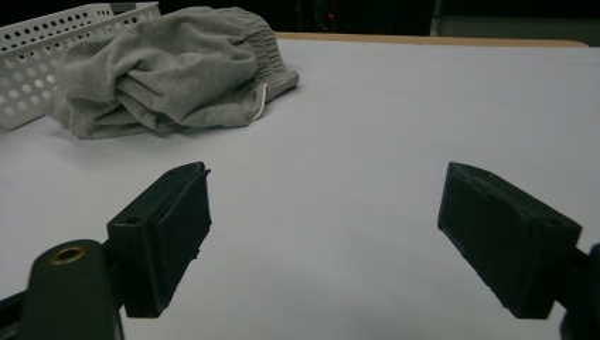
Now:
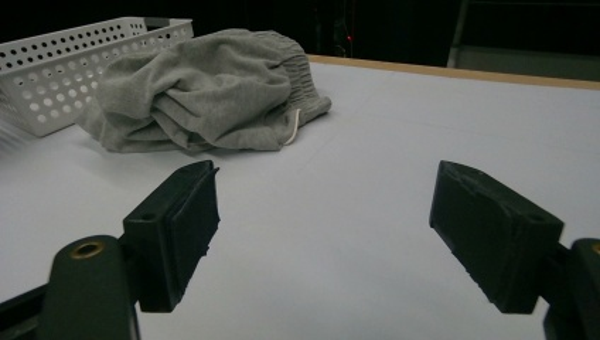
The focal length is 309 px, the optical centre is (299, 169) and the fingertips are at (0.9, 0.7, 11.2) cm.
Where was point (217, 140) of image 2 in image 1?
[184, 118]
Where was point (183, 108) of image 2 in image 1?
[146, 88]
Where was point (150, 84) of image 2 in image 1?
[111, 66]
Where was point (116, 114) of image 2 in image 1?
[80, 98]
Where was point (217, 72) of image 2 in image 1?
[180, 52]
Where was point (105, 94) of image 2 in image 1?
[65, 79]
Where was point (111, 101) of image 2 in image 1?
[72, 86]
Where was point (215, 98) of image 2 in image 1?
[178, 76]
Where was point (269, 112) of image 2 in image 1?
[237, 89]
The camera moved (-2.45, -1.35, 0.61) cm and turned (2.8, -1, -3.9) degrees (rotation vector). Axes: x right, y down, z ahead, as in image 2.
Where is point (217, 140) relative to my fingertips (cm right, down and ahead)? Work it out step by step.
Same point in image 1: (184, 118)
Lens distortion: small
Corrected for the turn = (184, 118) rotated by (-2.8, 1, 3.9) degrees = (194, 126)
Parallax in x = 194 - 217 = -23 px
Pixels from centre = 194 - 299 = -105 px
Depth = (focal length * move right - pixels from centre * move ahead) / parallax = (309 * (-2.45) - (-105) * 0.61) / (-23) = (-757.05 - (-64.05)) / (-23) = -693 / (-23) = 30.1 cm
Right of the camera = (x - centre x) * depth / focal length = (217 - 299) * 30.1 / 309 = -8.0 cm
Down from the camera = (y - centre y) * depth / focal length = (140 - 169) * 30.1 / 309 = -2.8 cm
Offset = (right, down, depth) - fingertips = (-8.0, -2.8, 30.1) - (0.9, 0.7, 11.2) = (-8.9, -3.5, 18.9) cm
If I closed now, would that point be between the fingertips? no
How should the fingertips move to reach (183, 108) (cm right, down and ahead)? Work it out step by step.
Same point in image 1: (146, 88)
Lens distortion: small
Corrected for the turn = (146, 88) rotated by (-2.8, 1, 3.9) degrees = (160, 95)
Parallax in x = 160 - 183 = -23 px
Pixels from centre = 160 - 299 = -139 px
Depth = (focal length * move right - pixels from centre * move ahead) / parallax = (309 * (-2.45) - (-139) * 0.61) / (-23) = (-757.05 - (-84.79)) / (-23) = -672.26 / (-23) = 29.2 cm
Right of the camera = (x - centre x) * depth / focal length = (183 - 299) * 29.2 / 309 = -11.0 cm
Down from the camera = (y - centre y) * depth / focal length = (108 - 169) * 29.2 / 309 = -5.8 cm
Offset = (right, down, depth) - fingertips = (-11.0, -5.8, 29.2) - (0.9, 0.7, 11.2) = (-11.9, -6.5, 18.0) cm
If I closed now, would that point be between the fingertips? no
